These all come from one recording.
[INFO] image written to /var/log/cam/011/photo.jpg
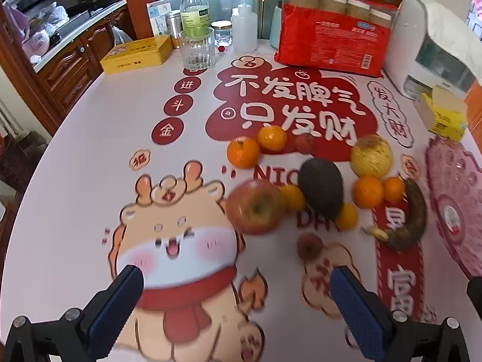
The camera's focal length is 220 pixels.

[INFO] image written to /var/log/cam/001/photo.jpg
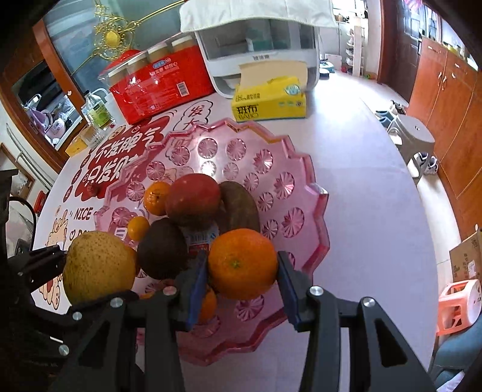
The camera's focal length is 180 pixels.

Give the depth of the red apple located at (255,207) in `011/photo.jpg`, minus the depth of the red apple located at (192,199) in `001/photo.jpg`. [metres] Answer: 0.047 m
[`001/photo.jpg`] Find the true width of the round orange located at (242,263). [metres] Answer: 0.041 m
